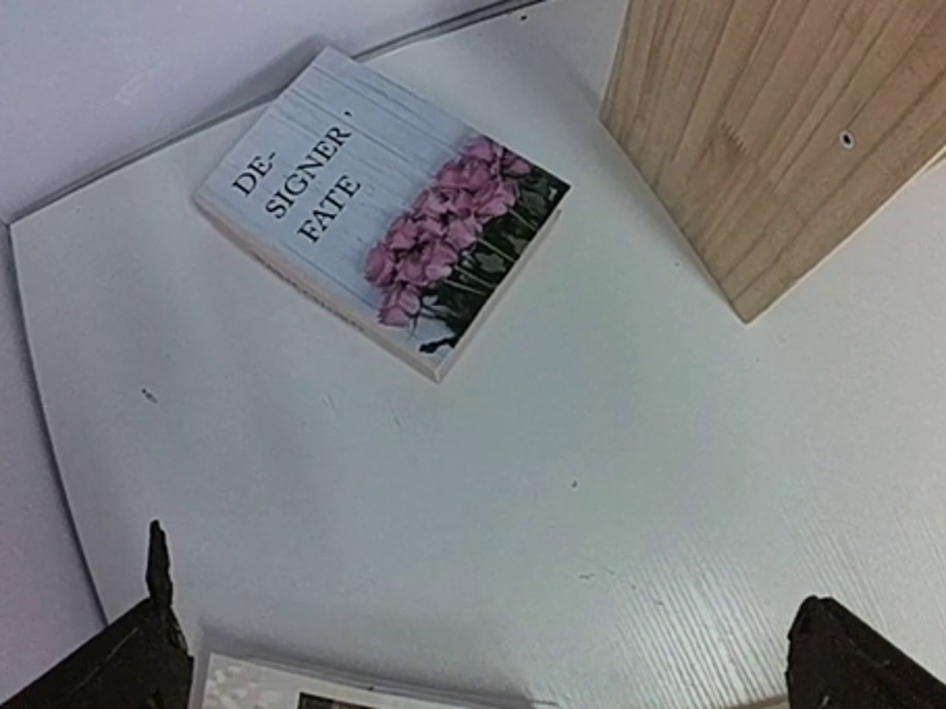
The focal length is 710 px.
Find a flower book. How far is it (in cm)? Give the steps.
Location: (400, 215)
Endpoints: (313, 299), (439, 110)
Size in the image = √((439 − 313)² + (299 − 110)²) = 227 px
Actual size ≈ 15.7 cm
Distance = focal length × actual size ÷ size in the image = 710 × 15.7 ÷ 227 = 49.1 cm
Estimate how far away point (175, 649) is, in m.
0.090
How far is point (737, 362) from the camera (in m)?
0.483
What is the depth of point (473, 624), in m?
0.419
